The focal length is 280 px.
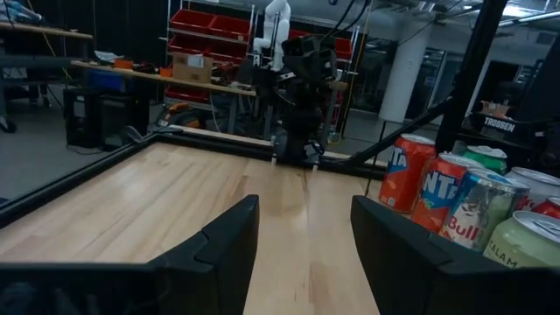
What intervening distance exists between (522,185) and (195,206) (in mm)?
425

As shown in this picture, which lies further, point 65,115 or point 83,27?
point 83,27

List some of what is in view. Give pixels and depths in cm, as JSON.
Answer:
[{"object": "pale green can", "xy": [525, 241], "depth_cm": 19.9}, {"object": "silver-and-blue can", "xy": [472, 206], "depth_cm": 26.4}]

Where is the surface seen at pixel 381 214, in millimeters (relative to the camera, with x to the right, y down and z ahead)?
(30, 17, 86)

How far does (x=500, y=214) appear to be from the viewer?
0.254 meters

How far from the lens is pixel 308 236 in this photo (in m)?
0.442

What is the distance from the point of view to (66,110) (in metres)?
2.679

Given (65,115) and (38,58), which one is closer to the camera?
(65,115)

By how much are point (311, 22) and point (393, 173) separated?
14.347ft

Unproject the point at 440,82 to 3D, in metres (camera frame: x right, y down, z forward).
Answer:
(2.828, -1.382, 5.017)

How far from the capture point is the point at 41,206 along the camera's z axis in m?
0.397

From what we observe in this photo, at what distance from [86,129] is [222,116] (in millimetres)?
1352

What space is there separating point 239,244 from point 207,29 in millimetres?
3968

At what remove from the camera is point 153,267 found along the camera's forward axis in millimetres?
35

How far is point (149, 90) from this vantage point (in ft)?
9.726

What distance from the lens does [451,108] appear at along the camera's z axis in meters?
0.679

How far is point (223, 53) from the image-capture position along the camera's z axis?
3678 millimetres

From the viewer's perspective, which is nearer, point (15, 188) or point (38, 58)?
point (15, 188)
